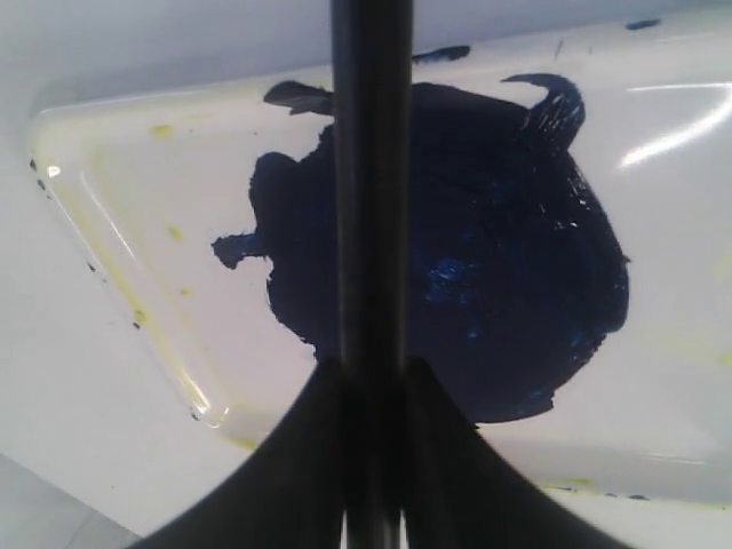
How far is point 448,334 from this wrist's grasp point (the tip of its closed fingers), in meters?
0.10

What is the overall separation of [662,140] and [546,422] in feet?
0.42

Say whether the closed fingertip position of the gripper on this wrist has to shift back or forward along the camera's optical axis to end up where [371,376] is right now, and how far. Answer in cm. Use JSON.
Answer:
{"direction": "back", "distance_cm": 2.4}

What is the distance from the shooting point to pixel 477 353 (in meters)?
0.21

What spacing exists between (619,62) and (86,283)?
9.26 inches

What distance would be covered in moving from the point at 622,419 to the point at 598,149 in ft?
0.39

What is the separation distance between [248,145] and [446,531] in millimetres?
146

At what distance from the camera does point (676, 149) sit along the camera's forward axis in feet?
0.48

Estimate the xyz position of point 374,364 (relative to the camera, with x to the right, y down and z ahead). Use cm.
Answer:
(0.2, 2.0, 9.5)

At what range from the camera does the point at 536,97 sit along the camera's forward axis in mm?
149

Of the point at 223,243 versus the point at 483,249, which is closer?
the point at 483,249

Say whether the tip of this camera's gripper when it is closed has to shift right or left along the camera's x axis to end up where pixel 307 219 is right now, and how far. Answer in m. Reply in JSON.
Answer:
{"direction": "left", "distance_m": 0.022}

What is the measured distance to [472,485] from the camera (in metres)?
0.07

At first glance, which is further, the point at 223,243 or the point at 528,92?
the point at 223,243

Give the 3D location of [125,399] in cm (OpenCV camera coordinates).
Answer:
(-13.8, 8.7, 32.6)

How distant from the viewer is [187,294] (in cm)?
24.3

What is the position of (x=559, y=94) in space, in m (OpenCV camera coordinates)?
(0.050, -0.040, 0.147)

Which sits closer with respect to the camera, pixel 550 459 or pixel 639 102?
pixel 639 102

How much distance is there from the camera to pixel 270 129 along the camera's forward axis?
178mm

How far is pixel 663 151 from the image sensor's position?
148 millimetres

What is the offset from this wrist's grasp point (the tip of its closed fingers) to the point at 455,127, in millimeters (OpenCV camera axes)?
(24, -66, 40)

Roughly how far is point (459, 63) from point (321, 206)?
0.07 m

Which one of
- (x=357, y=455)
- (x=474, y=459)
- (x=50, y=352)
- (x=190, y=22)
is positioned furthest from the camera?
(x=50, y=352)

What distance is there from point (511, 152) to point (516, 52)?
1.24 inches

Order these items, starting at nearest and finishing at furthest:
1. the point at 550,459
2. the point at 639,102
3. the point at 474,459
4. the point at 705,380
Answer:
the point at 474,459, the point at 639,102, the point at 705,380, the point at 550,459

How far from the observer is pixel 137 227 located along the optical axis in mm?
224

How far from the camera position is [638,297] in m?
0.18
